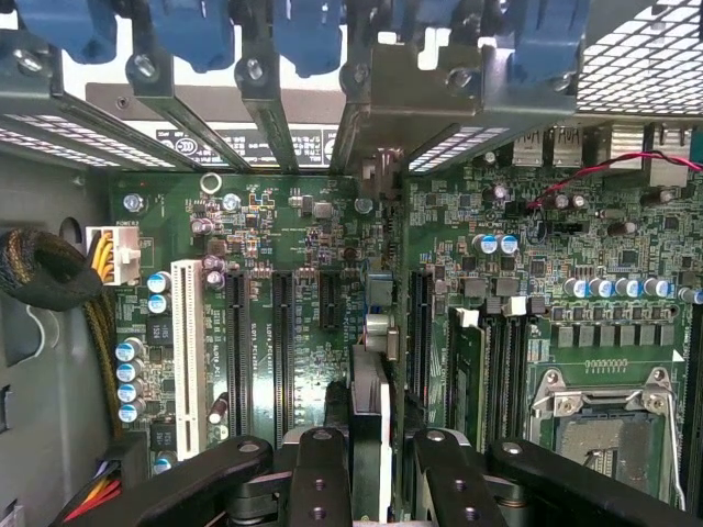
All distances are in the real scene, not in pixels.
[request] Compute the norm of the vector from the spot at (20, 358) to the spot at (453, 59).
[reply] Approx. 16 centimetres
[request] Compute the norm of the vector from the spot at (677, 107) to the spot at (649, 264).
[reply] Approx. 8 centimetres
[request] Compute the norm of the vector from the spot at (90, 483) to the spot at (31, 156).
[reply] Approx. 12 centimetres
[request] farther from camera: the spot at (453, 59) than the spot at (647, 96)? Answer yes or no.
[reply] No
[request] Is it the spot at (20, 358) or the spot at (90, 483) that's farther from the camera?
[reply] The spot at (90, 483)
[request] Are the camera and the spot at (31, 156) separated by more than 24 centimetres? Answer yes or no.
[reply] No
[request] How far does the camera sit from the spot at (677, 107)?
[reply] Approx. 15 centimetres
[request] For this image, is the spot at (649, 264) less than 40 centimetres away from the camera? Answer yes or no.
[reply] Yes
